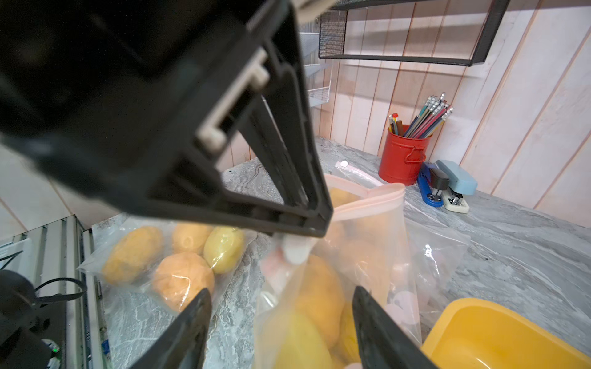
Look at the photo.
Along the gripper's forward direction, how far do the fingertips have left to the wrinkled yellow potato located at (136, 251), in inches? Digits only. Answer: 6.4
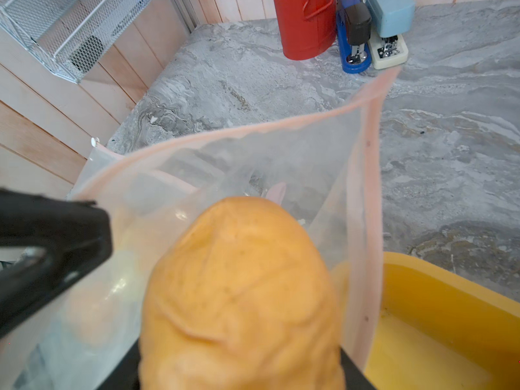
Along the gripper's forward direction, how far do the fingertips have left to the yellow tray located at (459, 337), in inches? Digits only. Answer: 1.5
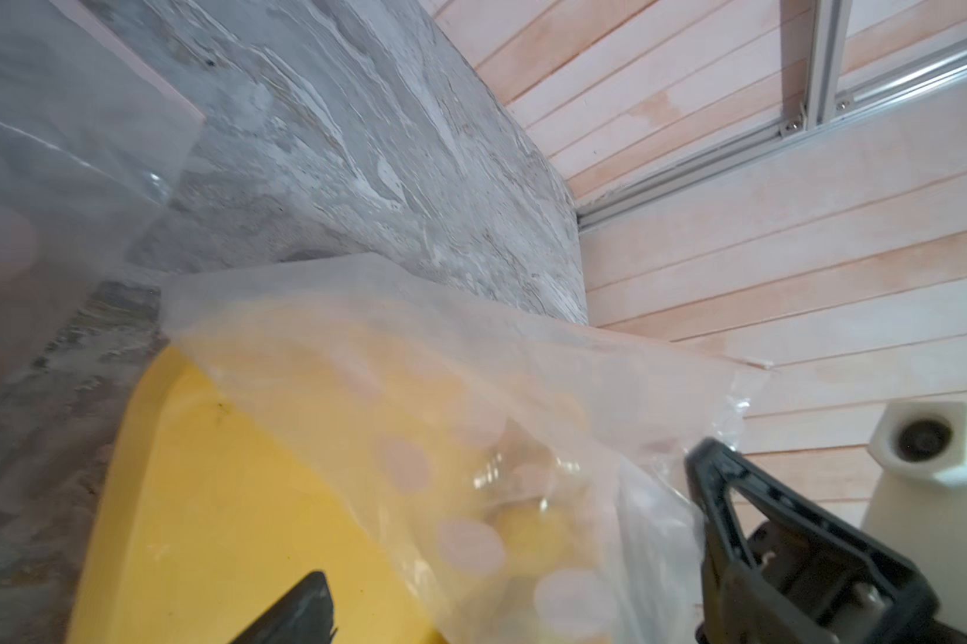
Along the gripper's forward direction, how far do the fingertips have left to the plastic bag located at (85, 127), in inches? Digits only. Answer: 5.1
